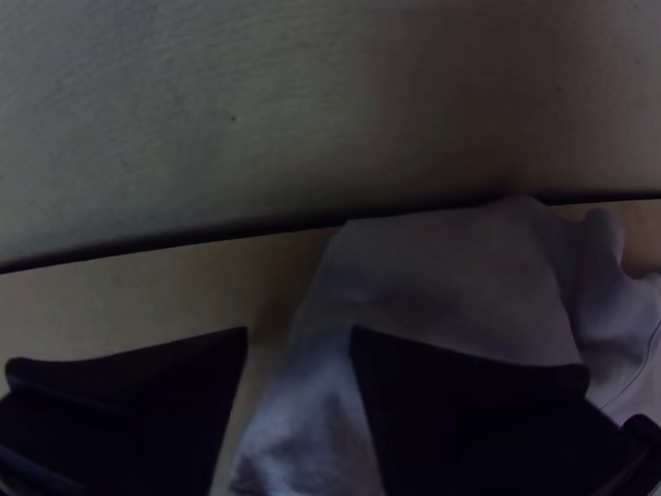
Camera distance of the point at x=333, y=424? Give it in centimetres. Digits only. 9.9
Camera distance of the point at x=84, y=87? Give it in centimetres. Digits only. 7.3
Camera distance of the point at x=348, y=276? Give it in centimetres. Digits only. 12.1
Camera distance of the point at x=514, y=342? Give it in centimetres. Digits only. 11.2
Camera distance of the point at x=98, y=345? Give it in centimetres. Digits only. 11.2
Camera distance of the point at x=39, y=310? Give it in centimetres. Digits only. 11.5
